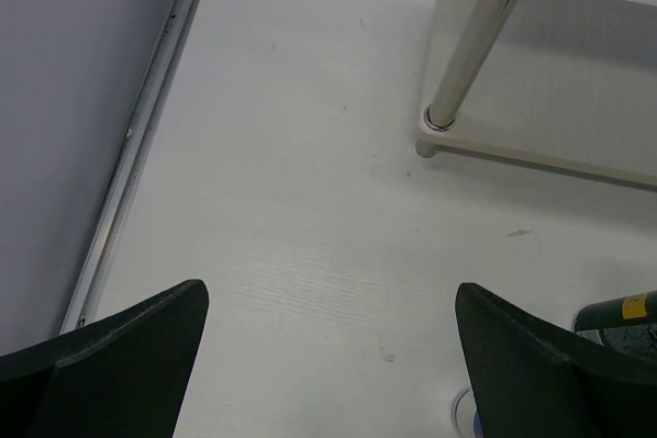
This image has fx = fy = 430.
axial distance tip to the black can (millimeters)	67
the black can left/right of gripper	right
